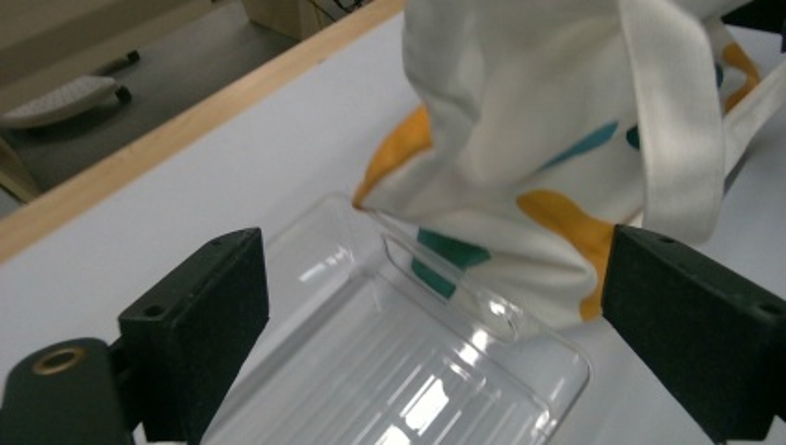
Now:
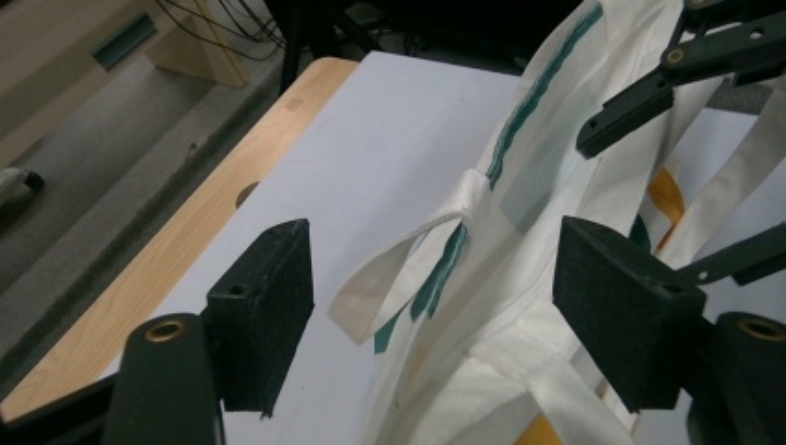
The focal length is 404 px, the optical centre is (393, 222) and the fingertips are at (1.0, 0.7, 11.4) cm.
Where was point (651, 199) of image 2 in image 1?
[723, 61]
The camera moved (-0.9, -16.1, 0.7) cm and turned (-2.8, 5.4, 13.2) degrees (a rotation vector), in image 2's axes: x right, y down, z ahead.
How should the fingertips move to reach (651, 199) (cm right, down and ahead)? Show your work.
Same point in image 1: (723, 61)
Lens distortion: small
Without the rotation = (723, 61) rotated by (2.8, -5.4, -13.2) degrees = (627, -16)
Disparity in y = -16 - 199 = -215 px
Pixels from centre = -16 - 222 = -238 px
Depth = (focal length * move down - pixels from centre * move ahead) / disparity = (404 * (-16.1) - (-238) * 0.7) / (-215) = (-6504.4 - (-166.6)) / (-215) = -6337.8 / (-215) = 29.5 cm
Right of the camera ~ 19.1 cm
Down from the camera ~ -1.7 cm
Offset = (right, down, depth) - fingertips = (19.1, -1.7, 29.5) - (1.0, 0.7, 11.4) = (18.1, -2.4, 18.1) cm
Would closing now pinch that exact spot? no
